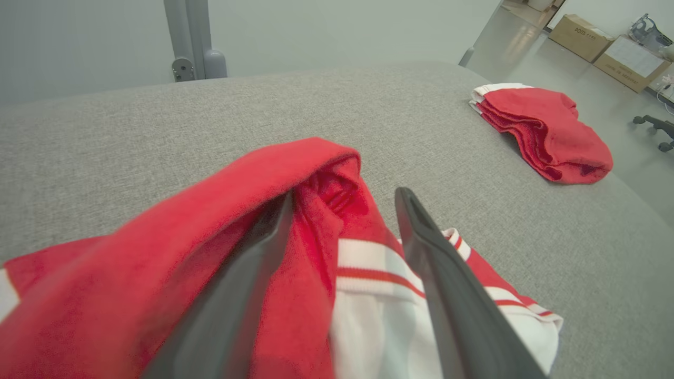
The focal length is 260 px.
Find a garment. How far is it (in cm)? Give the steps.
Location: (527, 112)
Edges: (502, 83), (598, 180)
Size in pixels = √((598 - 502)² + (180 - 83)²) = 136 px
Physical size ≈ 16.8 cm
Distance from the camera = focal length × physical size / size in pixels = 260 × 16.8 / 136 = 32.1 cm
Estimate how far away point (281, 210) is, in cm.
9.0
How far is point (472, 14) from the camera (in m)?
0.852
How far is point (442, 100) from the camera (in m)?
0.332
